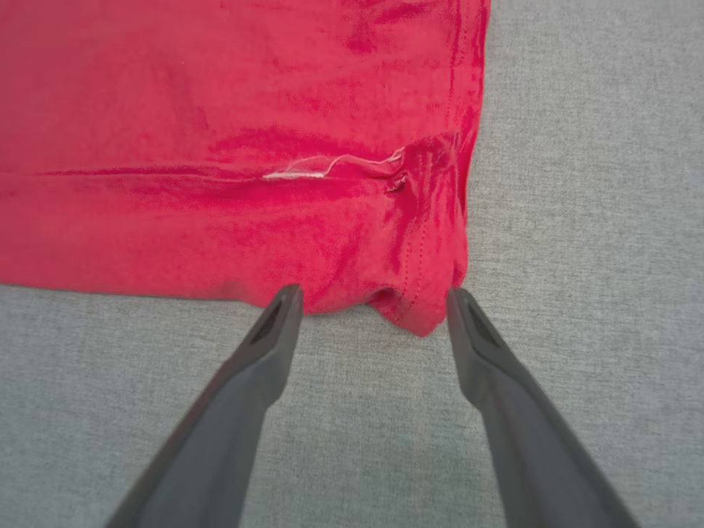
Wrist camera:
can see the garment: True
the point at x=471, y=82 depth estimate: 174 mm
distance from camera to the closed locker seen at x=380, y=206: Closed locker not visible
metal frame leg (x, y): No metal frame leg in this image
